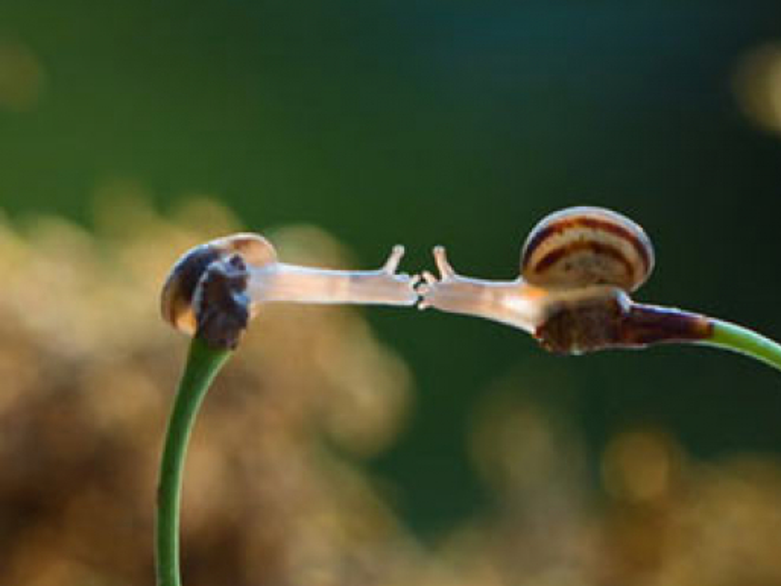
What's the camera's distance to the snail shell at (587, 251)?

7.6 inches or so.

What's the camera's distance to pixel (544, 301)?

7.6 inches or so.

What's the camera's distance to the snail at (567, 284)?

7.6 inches or so.

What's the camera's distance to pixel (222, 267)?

7.7 inches or so.

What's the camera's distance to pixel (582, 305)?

7.6 inches or so.

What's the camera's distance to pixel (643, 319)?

7.6 inches or so.

